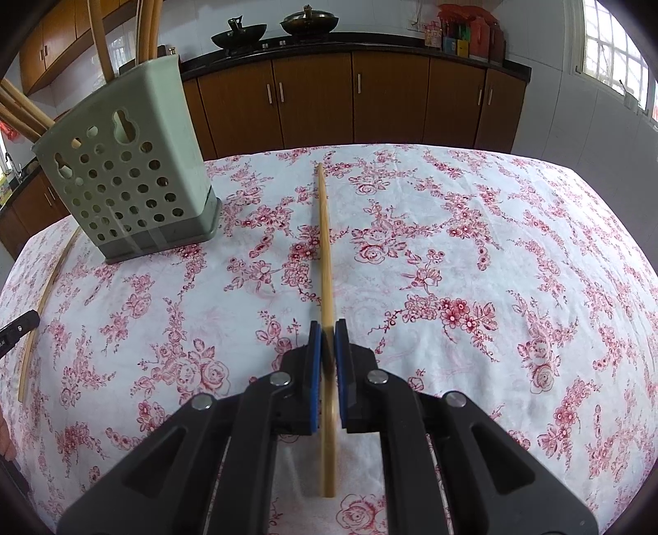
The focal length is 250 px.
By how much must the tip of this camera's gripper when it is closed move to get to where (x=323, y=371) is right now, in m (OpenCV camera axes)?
(-0.003, 0.012, -0.016)

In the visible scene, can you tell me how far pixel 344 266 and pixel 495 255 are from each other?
11.6cm

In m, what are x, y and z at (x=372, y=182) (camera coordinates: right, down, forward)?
(0.041, -0.079, 0.223)

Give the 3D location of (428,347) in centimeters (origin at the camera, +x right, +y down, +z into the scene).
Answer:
(5.3, 4.2, 12.1)

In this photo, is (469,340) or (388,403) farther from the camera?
(469,340)

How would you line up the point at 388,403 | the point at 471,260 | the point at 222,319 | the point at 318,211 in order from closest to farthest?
the point at 388,403, the point at 222,319, the point at 471,260, the point at 318,211

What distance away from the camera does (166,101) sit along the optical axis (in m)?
0.103

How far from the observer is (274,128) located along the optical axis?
1131 mm

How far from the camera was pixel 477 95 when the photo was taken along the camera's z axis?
1.007 metres

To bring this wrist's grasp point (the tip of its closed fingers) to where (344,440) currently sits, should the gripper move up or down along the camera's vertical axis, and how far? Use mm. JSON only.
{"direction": "down", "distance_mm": 40}

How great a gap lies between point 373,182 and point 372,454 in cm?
21.3

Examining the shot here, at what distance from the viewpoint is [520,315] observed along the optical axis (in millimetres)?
126

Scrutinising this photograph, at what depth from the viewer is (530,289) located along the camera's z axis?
138 mm

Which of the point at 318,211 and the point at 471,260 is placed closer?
the point at 471,260

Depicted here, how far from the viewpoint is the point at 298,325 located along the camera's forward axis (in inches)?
5.29

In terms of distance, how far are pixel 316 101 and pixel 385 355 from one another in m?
1.272

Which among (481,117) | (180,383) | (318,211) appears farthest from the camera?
(481,117)

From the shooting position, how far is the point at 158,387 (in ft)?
0.353

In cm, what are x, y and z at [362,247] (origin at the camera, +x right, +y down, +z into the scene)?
(2.3, -1.4, 17.0)

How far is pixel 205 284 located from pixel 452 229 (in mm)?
186

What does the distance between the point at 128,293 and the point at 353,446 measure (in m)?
0.186

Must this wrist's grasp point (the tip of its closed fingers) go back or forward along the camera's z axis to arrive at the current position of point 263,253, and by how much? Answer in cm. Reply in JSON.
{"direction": "forward", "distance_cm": 4.1}

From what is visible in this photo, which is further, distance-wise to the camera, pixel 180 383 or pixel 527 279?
pixel 527 279

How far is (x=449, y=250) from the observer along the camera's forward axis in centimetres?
16.6

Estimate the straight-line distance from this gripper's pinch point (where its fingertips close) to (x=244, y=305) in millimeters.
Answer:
55

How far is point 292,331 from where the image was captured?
0.132m
